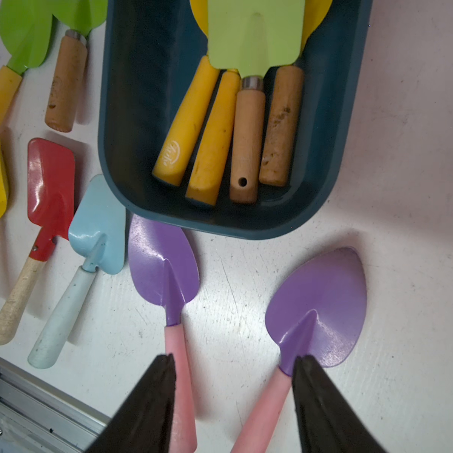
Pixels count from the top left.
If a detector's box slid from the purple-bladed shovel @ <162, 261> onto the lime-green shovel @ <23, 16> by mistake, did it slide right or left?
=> Left.
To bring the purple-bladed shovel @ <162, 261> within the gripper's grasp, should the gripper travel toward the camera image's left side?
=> Yes.
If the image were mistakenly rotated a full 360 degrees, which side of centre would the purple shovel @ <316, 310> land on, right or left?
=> Right.
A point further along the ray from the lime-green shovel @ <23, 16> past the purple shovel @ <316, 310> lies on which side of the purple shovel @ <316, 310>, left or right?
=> Right.
